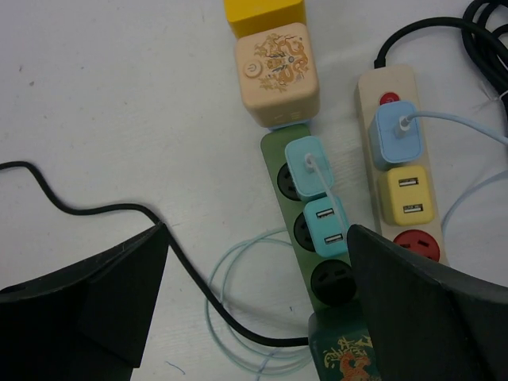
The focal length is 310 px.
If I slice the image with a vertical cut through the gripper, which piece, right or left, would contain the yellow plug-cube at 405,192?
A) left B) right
B
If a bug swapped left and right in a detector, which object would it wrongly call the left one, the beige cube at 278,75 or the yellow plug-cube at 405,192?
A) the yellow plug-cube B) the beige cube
A
